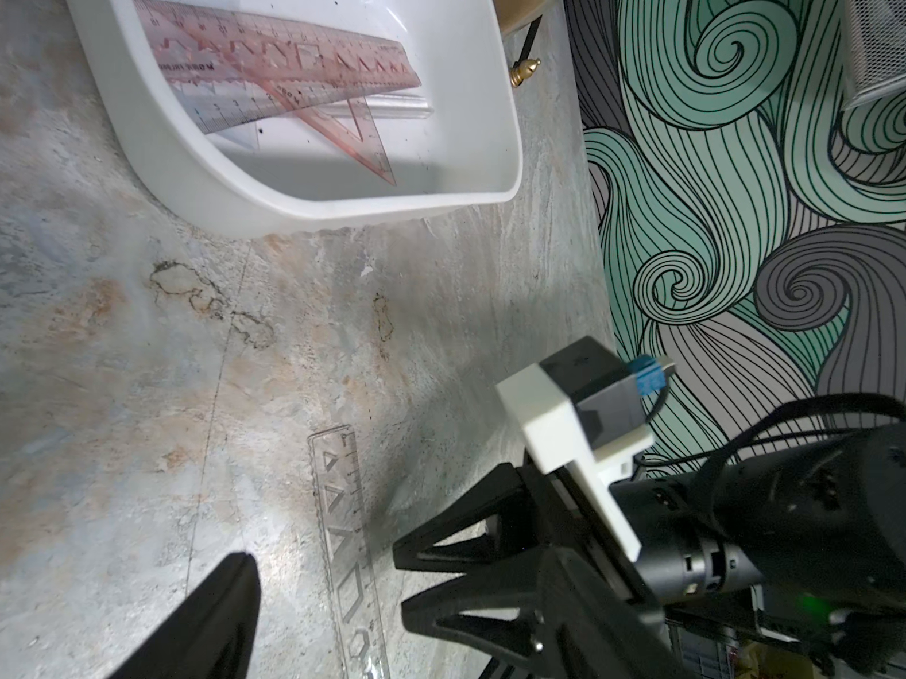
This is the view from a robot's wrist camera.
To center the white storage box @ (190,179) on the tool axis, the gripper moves 6.7 cm to the left and 7.8 cm up.
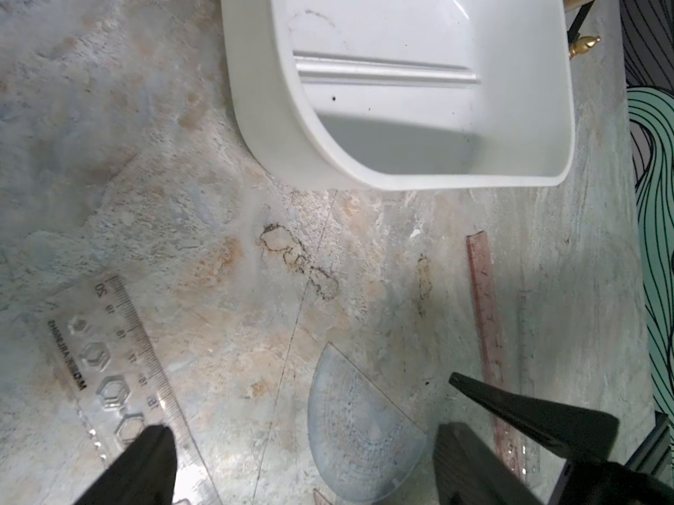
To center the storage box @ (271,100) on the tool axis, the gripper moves 1.3 cm to the left and 6.9 cm up.
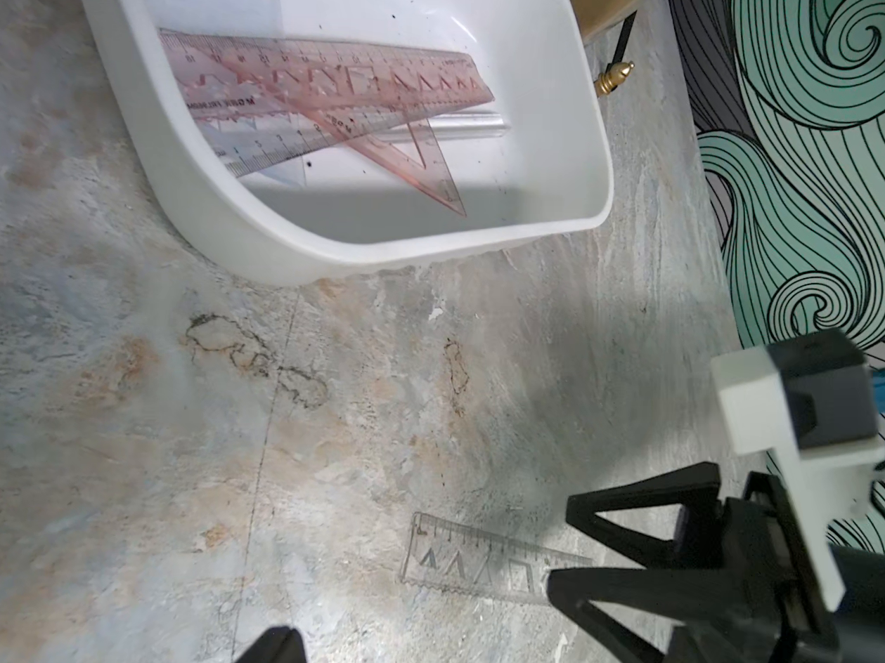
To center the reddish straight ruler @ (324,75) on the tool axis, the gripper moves 7.4 cm to the left and 10.7 cm up.
